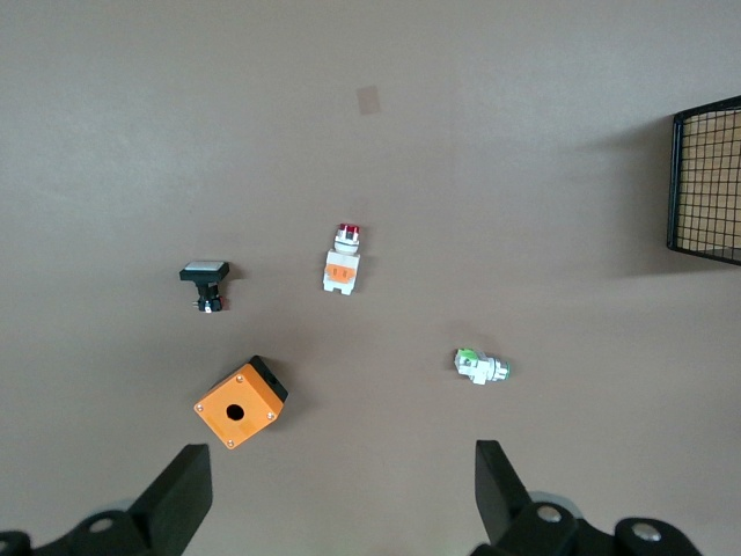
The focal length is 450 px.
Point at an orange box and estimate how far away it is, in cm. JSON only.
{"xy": [246, 402], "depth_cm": 53.5}
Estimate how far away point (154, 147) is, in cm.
53.1
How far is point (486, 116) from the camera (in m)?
0.510
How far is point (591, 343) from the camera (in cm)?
56.8
